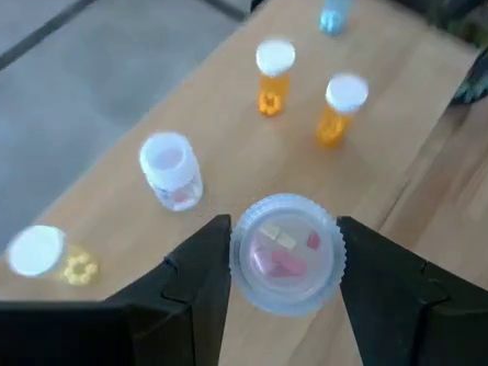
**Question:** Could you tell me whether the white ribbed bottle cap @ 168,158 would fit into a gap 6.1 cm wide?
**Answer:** yes

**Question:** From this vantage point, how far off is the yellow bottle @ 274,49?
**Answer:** 25.0 cm

